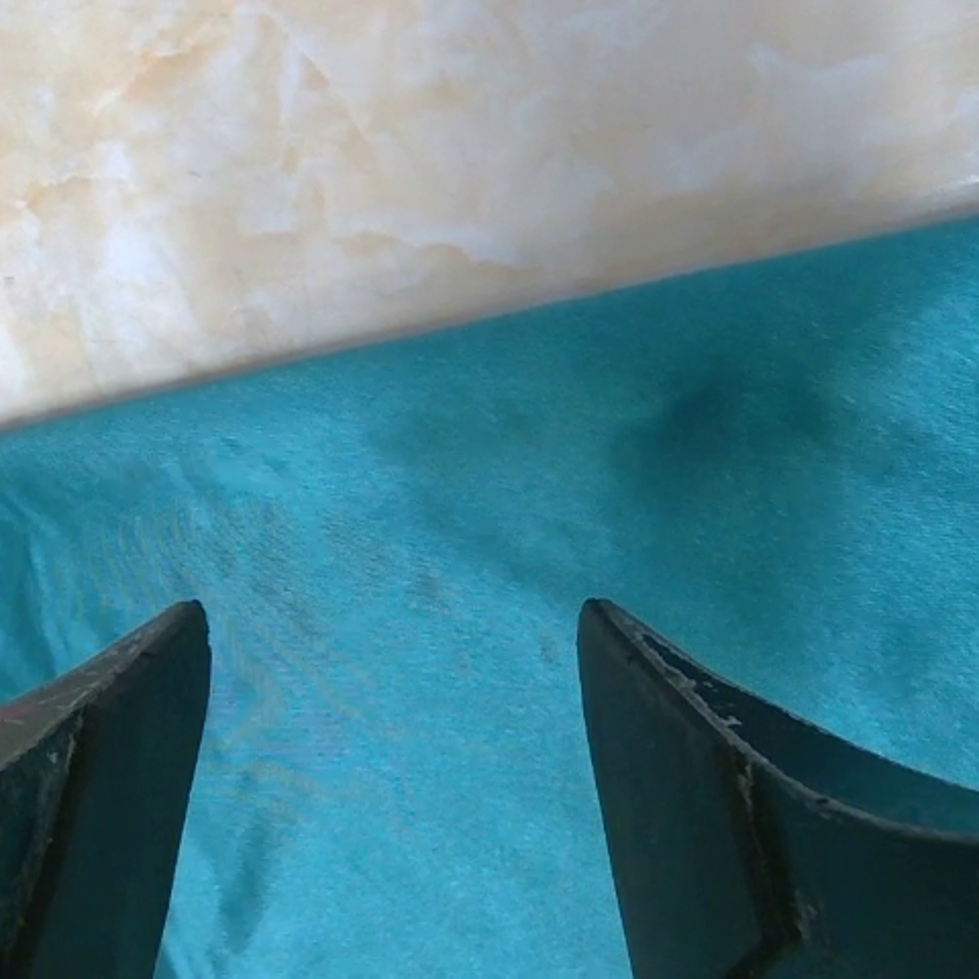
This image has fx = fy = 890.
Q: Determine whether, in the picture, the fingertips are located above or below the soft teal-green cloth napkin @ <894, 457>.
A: In the picture, the fingertips are below the soft teal-green cloth napkin @ <894, 457>.
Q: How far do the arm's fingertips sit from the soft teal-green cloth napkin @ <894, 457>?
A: The gap is 8.4 cm.
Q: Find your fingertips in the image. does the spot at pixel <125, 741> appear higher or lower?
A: In the image, the spot at pixel <125, 741> appears lower than the fingertips.
